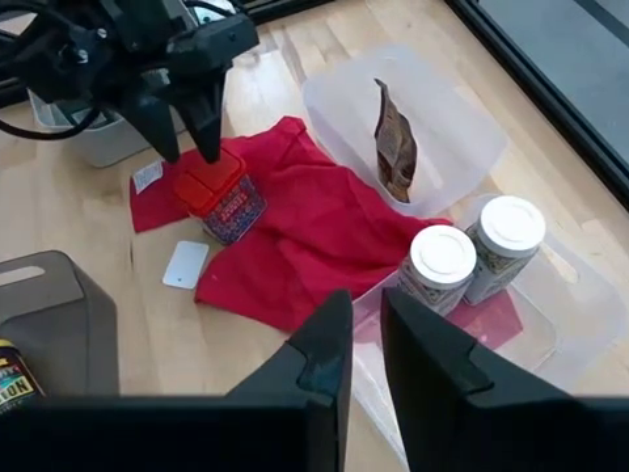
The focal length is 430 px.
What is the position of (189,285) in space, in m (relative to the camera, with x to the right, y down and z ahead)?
(-0.124, 0.049, 0.425)

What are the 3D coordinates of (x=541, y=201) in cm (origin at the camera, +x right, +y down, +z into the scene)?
(23.4, -3.6, 43.2)

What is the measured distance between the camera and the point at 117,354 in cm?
39.9

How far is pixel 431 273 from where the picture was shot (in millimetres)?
287

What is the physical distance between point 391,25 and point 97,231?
46.1cm

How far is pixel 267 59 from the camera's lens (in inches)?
22.63

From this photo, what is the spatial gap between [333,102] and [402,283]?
0.904ft

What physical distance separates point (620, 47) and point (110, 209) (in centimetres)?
211.3

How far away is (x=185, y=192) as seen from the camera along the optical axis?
0.373 meters

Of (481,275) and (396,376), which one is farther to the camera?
(481,275)

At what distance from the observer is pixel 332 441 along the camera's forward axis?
0.059 metres

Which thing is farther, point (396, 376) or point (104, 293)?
point (104, 293)

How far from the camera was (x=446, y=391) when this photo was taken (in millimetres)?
64

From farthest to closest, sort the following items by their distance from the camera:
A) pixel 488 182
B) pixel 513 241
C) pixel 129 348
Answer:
1. pixel 488 182
2. pixel 129 348
3. pixel 513 241

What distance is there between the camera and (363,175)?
0.408m

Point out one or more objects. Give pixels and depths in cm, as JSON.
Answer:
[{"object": "dark brown packet", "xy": [393, 138], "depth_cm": 39.5}]

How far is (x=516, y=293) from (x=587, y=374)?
8.6 cm

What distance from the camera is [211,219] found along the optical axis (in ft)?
1.244
